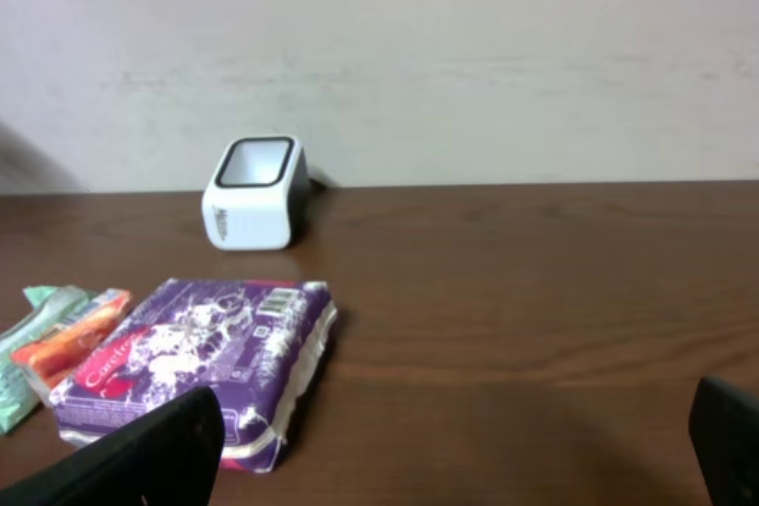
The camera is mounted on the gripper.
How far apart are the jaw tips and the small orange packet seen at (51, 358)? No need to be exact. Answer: ~31 centimetres
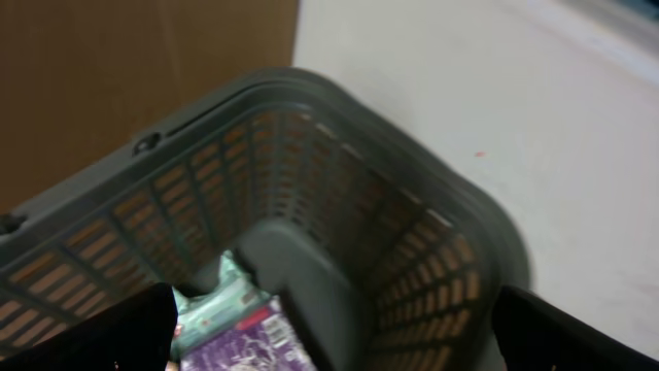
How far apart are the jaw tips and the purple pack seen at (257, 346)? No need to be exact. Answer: ~31 centimetres
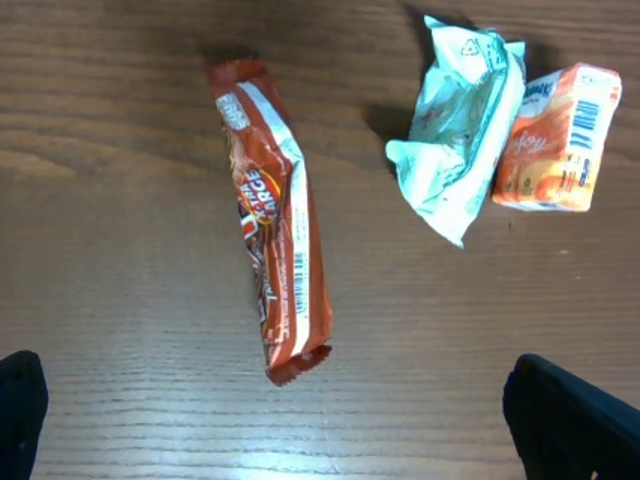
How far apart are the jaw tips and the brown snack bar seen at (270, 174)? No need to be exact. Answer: ~17 centimetres
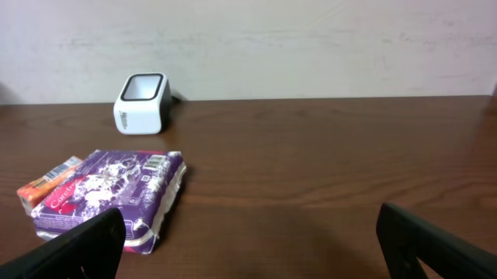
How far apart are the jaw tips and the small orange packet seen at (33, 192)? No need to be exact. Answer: ~31 centimetres
